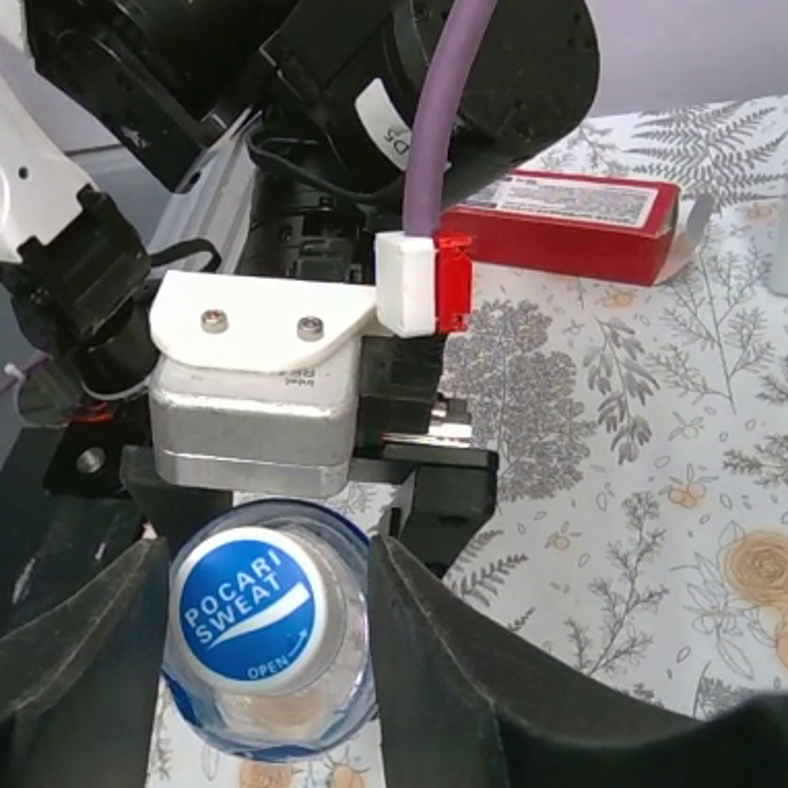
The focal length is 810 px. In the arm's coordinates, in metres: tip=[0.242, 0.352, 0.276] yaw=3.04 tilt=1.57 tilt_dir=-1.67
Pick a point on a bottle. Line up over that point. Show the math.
Bottle: pixel (267, 648)
Going straight down, the gripper lands at: (267, 554)
Error right in the image ≈ 0.000 m
Error up in the image ≈ -0.017 m
Image right, in the arm's axes = (cos(yaw), sin(yaw)) = (cos(3.04), sin(3.04)) = (-0.995, 0.101)
Image up, in the arm's axes = (-sin(yaw), cos(yaw)) = (-0.101, -0.995)
Move = error right × image right + error up × image up = 0.000 × (-0.995, 0.101) + (-0.017) × (-0.101, -0.995) = (0.002, 0.017) m
New position = tip + move = (0.242, 0.352) + (0.002, 0.017) = (0.244, 0.369) m
Distance to move = √(0.002² + 0.017²) = 0.017 m
Lined up to begin with (within 0.02 m)? 0.017 < 0.02, so yes
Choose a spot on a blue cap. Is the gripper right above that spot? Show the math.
Blue cap: pixel (248, 597)
Going straight down, the gripper lands at: (267, 554)
Error right in the image ≈ -0.002 m
Error up in the image ≈ -0.009 m
Image right, in the arm's axes = (cos(yaw), sin(yaw)) = (cos(3.04), sin(3.04)) = (-0.995, 0.101)
Image up, in the arm's axes = (-sin(yaw), cos(yaw)) = (-0.101, -0.995)
Move = error right × image right + error up × image up = -0.002 × (-0.995, 0.101) + (-0.009) × (-0.101, -0.995) = (0.003, 0.009) m
New position = tip + move = (0.242, 0.352) + (0.003, 0.009) = (0.245, 0.361) m
Distance to move = √(0.003² + 0.009²) = 0.009 m
Lined up (within 0.02 m)? 0.009 < 0.02, so yes
